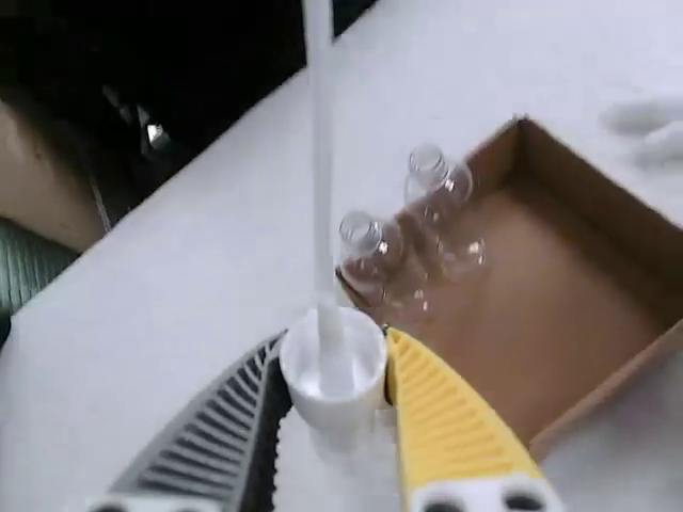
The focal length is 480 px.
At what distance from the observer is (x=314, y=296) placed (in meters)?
0.36

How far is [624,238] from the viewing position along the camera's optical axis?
28.6 centimetres

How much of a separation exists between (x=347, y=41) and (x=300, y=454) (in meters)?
0.38

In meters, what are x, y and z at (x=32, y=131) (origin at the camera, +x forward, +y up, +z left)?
(1.235, 0.323, 0.789)

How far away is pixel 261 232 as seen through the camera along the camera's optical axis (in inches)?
16.14

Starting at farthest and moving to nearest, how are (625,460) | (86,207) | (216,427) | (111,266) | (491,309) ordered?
(86,207), (111,266), (491,309), (625,460), (216,427)

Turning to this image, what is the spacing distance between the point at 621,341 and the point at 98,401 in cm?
38.9

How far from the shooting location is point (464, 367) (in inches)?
11.84

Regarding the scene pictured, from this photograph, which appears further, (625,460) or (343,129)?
(343,129)

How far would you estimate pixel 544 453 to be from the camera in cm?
25.9

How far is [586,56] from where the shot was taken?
363 mm

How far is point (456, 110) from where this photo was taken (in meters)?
0.39

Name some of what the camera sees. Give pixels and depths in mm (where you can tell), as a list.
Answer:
- thin tube (317, 161)
- open cardboard box (581, 176): 286 mm

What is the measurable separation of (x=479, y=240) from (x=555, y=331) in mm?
77

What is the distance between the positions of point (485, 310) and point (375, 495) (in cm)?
13.2

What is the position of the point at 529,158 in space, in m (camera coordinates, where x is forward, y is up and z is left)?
(0.323, 0.067, -0.126)

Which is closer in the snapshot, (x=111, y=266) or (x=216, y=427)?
(x=216, y=427)

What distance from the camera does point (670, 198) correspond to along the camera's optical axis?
0.986ft
